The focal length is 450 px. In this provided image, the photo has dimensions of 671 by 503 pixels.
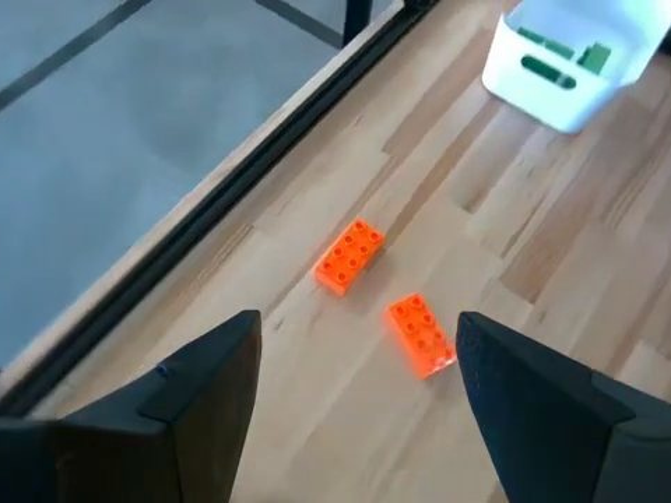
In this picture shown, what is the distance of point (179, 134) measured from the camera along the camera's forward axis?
1.480 m

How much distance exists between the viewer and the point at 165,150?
1455 millimetres

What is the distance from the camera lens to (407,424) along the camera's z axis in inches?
14.26

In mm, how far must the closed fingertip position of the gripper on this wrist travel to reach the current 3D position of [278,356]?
283

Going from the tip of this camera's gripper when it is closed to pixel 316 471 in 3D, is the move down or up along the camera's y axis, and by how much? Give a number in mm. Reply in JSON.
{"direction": "down", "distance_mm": 149}

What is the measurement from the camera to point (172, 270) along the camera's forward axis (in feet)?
1.328

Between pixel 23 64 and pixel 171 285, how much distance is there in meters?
1.663

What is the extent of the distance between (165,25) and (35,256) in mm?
969

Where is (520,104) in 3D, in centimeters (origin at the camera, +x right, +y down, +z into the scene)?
(19.9, -15.9, 49.0)

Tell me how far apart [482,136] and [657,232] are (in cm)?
19.2

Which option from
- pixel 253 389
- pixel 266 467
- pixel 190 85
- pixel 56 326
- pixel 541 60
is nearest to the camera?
pixel 253 389

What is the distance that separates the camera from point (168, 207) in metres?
1.368

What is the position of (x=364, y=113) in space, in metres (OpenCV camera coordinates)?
(0.030, -0.147, 0.484)

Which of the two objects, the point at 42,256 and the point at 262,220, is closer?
the point at 262,220

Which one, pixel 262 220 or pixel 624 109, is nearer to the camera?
pixel 262 220

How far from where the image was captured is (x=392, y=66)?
513 millimetres

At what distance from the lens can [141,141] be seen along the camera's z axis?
1.462 meters

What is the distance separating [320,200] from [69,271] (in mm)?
1136

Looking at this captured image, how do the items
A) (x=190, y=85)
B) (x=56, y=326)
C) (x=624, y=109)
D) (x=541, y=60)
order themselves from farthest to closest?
1. (x=190, y=85)
2. (x=624, y=109)
3. (x=541, y=60)
4. (x=56, y=326)

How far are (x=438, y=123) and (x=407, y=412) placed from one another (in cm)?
29.6

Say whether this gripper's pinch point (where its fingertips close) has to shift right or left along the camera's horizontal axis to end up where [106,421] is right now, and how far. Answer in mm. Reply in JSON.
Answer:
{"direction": "left", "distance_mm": 37}

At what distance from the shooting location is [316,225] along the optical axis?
42.9 cm

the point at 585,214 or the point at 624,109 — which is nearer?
the point at 585,214

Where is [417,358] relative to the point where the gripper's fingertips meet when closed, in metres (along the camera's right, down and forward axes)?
(0.058, 0.066, 0.256)

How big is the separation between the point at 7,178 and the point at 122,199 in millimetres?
377

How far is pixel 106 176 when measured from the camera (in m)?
1.404

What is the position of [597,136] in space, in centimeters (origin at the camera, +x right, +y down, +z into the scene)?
(27.9, -12.3, 48.6)
